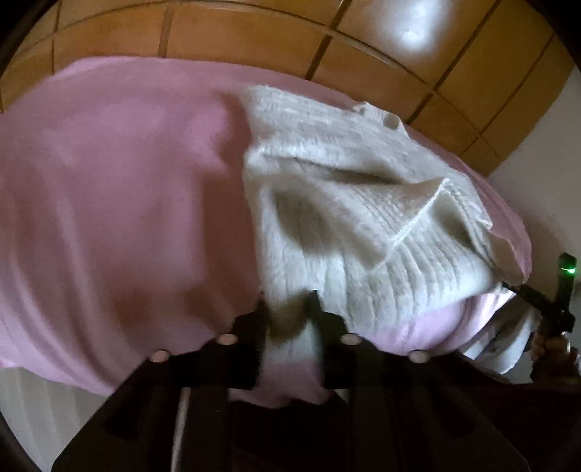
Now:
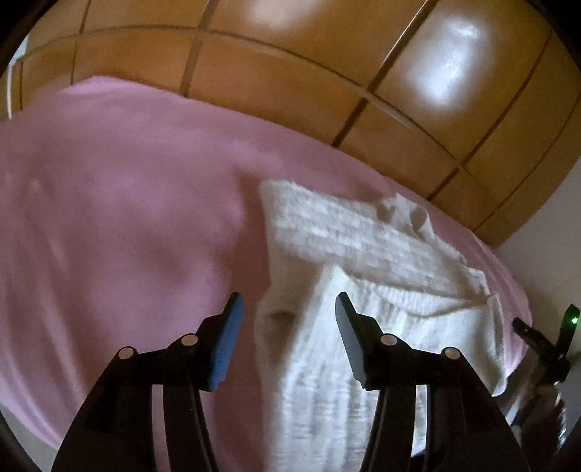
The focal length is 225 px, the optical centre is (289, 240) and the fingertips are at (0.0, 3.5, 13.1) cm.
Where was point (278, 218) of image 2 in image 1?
[256, 105]
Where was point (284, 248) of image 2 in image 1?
[262, 120]
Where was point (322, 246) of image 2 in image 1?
[295, 119]
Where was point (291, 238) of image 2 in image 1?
[268, 115]
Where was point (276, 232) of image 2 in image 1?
[255, 113]
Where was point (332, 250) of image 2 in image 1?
[304, 121]
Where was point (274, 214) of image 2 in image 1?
[252, 103]
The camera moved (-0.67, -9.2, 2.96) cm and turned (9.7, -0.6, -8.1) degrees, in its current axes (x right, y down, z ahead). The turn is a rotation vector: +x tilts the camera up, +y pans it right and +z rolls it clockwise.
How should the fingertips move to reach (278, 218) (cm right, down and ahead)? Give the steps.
Same point in image 1: (256, 105)
Lens distortion: too large to triangulate
Estimated depth ≈ 21.3 cm
Right of the camera = (x − centre x) × depth ÷ focal length = (278 − 289) × 21.3 ÷ 225 = -1.0 cm
Down from the camera = (y − centre y) × depth ÷ focal length = (218 − 240) × 21.3 ÷ 225 = -2.1 cm
Offset = (right, down, depth) − fingertips = (-1.0, -2.1, 21.3) − (0.0, 3.5, 13.1) = (-1.0, -5.6, 8.2) cm
Would closing now pinch that exact spot? no
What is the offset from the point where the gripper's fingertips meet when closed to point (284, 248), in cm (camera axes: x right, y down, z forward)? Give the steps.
Same point in image 1: (262, 120)
Lens distortion: too large to triangulate
Estimated depth ≈ 19.8 cm
Right of the camera = (x − centre x) × depth ÷ focal length = (284 − 289) × 19.8 ÷ 225 = -0.4 cm
Down from the camera = (y − centre y) × depth ÷ focal length = (248 − 240) × 19.8 ÷ 225 = 0.7 cm
Offset = (right, down, depth) − fingertips = (-0.4, 0.7, 19.8) − (0.0, 3.5, 13.1) = (-0.4, -2.8, 6.7) cm
Would closing now pinch that exact spot? no
